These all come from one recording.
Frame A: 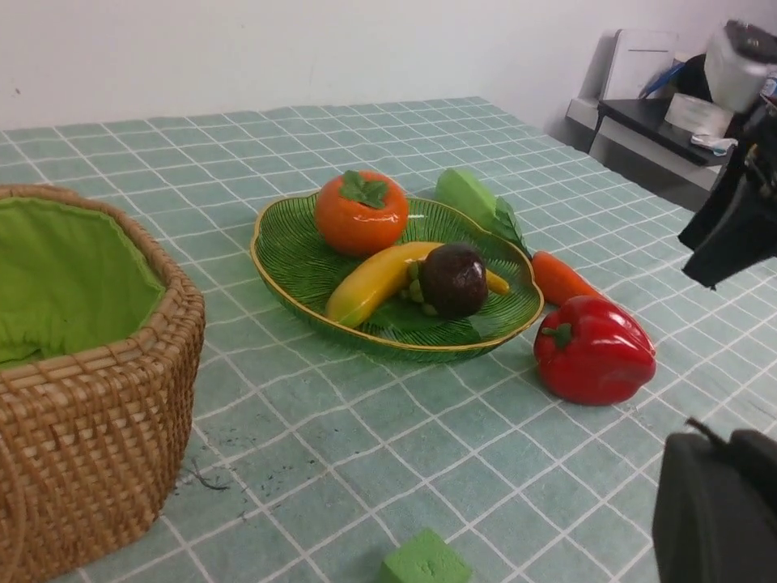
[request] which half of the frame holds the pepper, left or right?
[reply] Right.
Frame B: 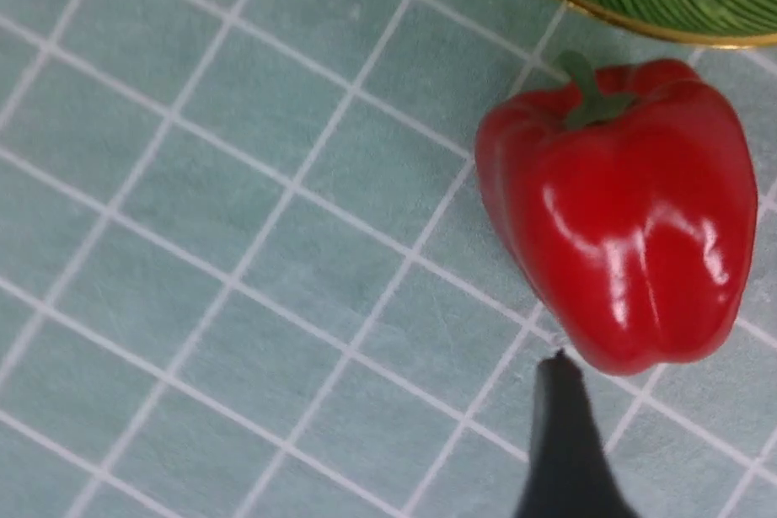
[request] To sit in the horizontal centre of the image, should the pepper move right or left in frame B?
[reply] Left.
